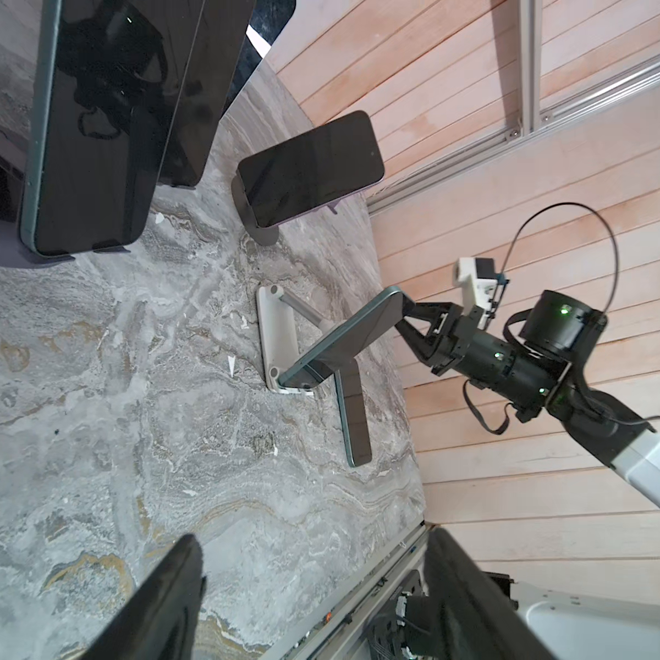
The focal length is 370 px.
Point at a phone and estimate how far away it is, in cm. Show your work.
Position in the image: (296, 177)
Edge pixels: (246, 199), (377, 142)
Size in the image = √((377 − 246)² + (199 − 142)²) = 143 px
Actual size ≈ 14.6 cm
Distance from the camera = focal length × actual size / size in the image = 370 × 14.6 / 143 = 37.8 cm
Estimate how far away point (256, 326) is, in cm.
39.3
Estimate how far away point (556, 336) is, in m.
0.408
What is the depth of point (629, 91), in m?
0.720
